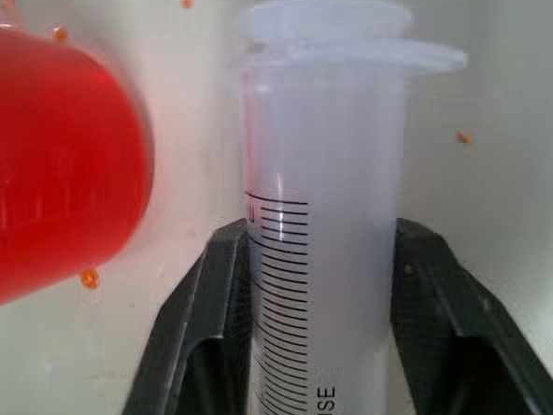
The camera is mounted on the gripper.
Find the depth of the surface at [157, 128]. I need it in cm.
11.3
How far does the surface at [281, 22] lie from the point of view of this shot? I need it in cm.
6.9
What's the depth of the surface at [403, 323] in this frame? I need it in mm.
76
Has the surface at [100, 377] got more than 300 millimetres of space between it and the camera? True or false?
False
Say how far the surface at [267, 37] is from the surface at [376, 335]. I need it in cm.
6.5
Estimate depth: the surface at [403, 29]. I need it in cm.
7.1
